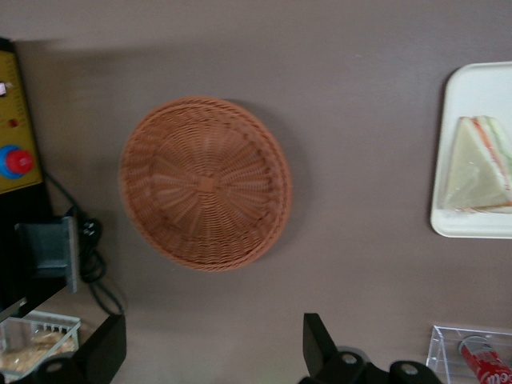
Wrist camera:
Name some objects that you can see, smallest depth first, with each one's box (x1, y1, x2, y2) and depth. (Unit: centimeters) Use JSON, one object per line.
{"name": "white tray", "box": [430, 62, 512, 238], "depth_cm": 45.1}
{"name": "wrapped sandwich", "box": [444, 116, 512, 213], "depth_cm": 47.0}
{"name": "yellow control box", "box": [0, 51, 42, 194], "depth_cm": 52.5}
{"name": "red soda can", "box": [458, 336, 512, 384], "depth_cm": 53.1}
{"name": "brown wicker basket", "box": [121, 97, 291, 270], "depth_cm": 54.4}
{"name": "clear plastic container", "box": [426, 326, 512, 384], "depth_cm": 57.3}
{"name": "packaged bread", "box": [0, 330, 76, 373], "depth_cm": 66.4}
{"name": "clear plastic container", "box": [0, 311, 81, 382], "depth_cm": 72.4}

